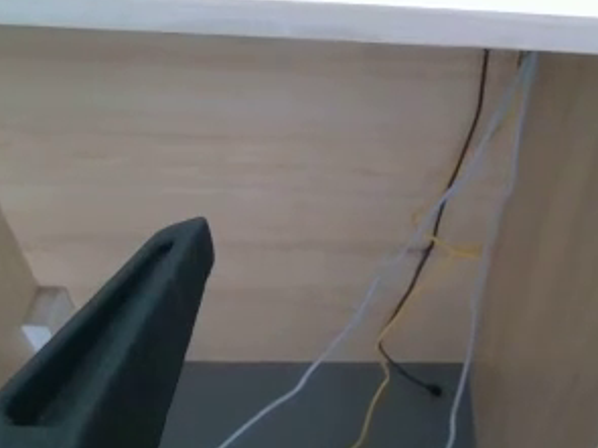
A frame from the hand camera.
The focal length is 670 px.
**Need the closer of the point at (5, 414) and the point at (248, 396) to the camera.
a: the point at (248, 396) b: the point at (5, 414)**
b

**So is the point at (363, 274) further from the camera than 2000 mm, would you say?
a: No b: Yes**
a

**How far does the point at (116, 436) lie from the point of view of this shot?
a: 94 mm b: 137 mm**
a

